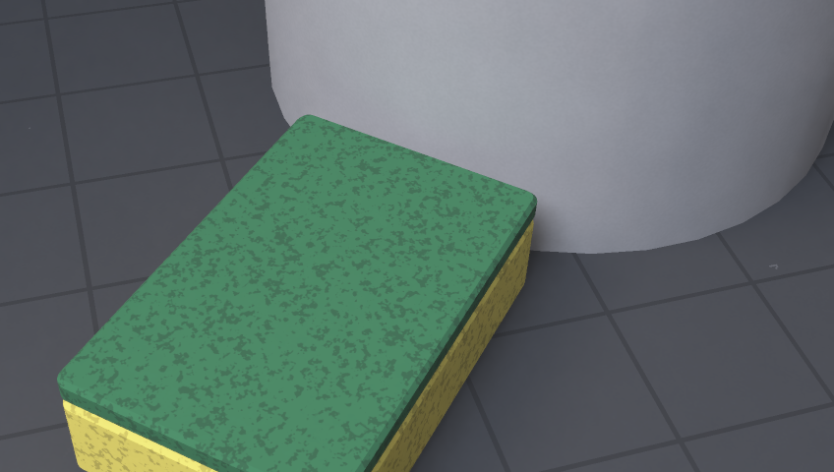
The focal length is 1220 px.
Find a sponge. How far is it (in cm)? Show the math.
Pixel: (306, 316)
Edges: (174, 249), (443, 414)
Span in pixels = sqrt((443 - 174)**2 + (414 - 249)**2) = 316 px
Physical span ~ 6.6 cm
Distance from the camera = focal length * physical span / span in pixels = 1220 * 6.6 / 316 = 25.5 cm
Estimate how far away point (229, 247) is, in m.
0.258
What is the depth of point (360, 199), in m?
0.271
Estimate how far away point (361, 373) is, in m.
0.235
